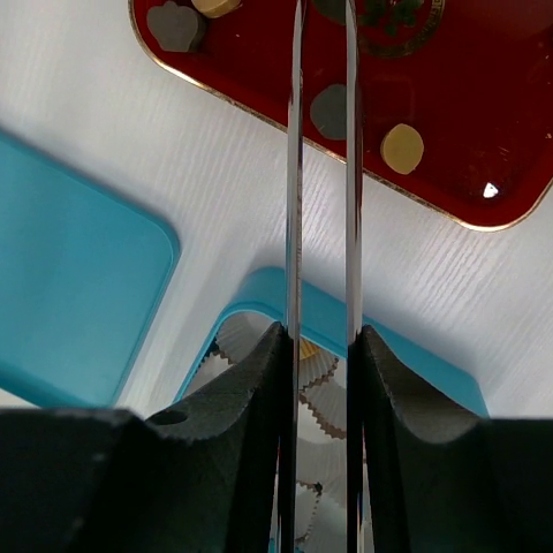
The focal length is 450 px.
### Say how far the tool tip is from the red gold-rimmed tray located at (502, 128). Use mm. Format: JSON
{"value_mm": 170}

